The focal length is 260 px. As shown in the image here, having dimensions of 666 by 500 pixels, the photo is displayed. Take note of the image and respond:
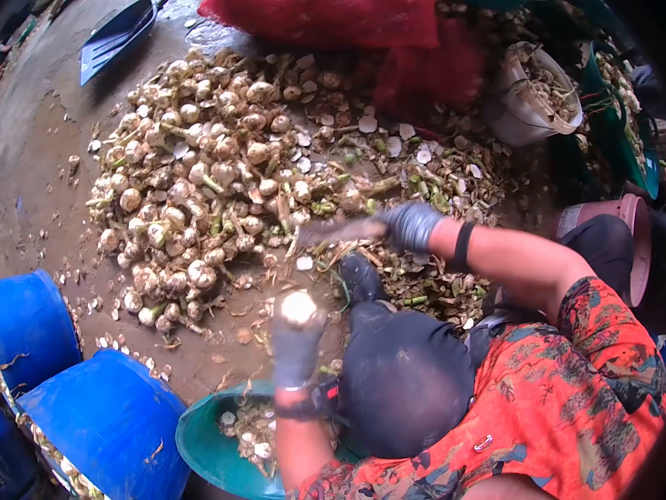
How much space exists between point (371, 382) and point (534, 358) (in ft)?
0.536

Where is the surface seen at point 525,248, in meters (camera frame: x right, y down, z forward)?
(0.262, -0.005, 0.277)

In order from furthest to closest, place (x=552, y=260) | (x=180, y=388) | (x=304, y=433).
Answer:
(x=180, y=388), (x=304, y=433), (x=552, y=260)

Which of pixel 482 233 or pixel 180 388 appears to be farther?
pixel 180 388

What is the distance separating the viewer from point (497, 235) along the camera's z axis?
310mm

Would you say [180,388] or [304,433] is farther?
[180,388]

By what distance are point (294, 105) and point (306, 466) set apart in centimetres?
75.2

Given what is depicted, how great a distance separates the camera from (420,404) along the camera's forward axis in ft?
0.540

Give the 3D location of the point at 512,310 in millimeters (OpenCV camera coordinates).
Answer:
(337, 107, 380)

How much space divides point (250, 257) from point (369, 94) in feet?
1.666

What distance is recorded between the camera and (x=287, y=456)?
0.283 metres

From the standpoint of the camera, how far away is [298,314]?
329mm

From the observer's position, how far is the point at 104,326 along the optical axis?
607 mm

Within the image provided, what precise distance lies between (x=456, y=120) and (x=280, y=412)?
30.90 inches

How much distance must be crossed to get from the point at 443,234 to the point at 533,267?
0.152 meters

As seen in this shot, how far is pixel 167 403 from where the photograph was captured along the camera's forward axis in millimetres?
544

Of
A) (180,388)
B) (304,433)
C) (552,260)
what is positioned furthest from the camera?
(180,388)

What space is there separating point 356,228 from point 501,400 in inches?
13.68

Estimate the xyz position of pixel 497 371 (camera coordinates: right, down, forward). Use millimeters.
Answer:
(163, 114, 191)

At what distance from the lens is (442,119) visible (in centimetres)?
58.4

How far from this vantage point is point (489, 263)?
309mm

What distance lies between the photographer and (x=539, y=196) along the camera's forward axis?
2.027ft
